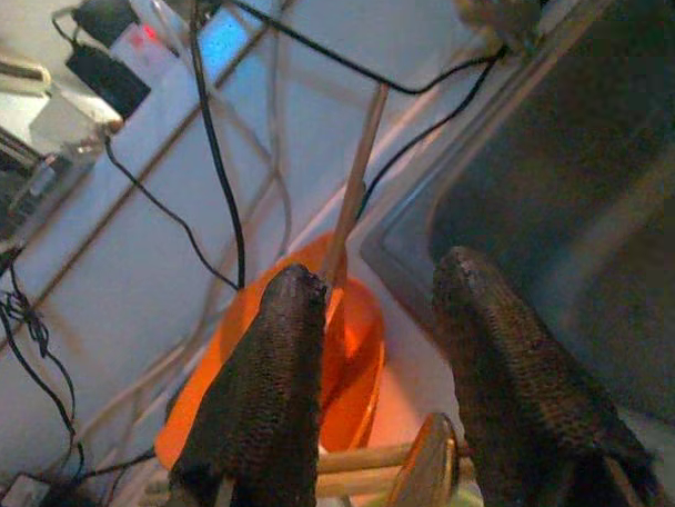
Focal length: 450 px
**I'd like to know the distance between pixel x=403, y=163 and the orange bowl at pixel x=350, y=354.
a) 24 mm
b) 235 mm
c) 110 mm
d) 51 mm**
b

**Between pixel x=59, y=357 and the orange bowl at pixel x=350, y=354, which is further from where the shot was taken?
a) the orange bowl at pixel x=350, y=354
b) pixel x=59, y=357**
b

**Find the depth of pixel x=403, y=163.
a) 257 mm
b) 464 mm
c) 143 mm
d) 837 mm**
b

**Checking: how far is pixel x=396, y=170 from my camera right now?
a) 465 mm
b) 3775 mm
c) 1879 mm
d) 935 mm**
a

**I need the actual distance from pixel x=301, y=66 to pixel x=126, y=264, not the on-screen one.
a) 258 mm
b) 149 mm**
a

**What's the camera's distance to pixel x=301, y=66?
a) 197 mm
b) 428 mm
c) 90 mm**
b

